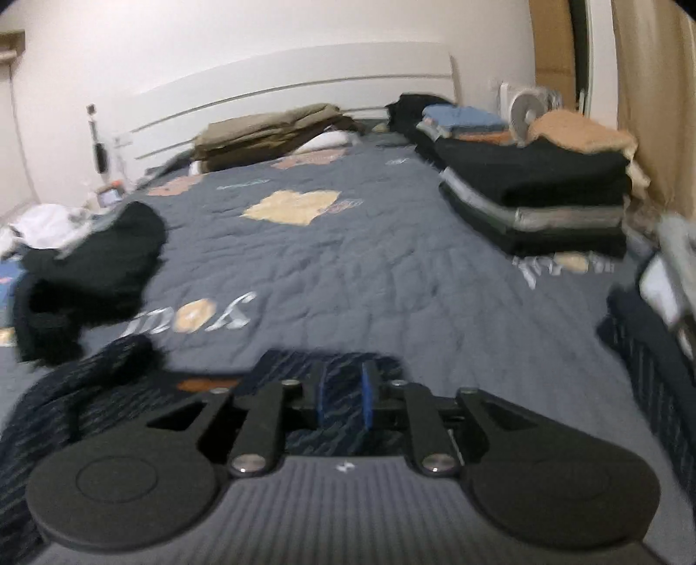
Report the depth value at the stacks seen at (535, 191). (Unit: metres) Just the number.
0.370
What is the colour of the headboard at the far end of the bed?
The headboard is white.
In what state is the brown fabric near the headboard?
The brown fabric is folded and stacked in a pile.
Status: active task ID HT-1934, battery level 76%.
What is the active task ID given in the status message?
The active task ID is HT-1934.
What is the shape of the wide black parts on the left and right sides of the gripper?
Rounded, like discs
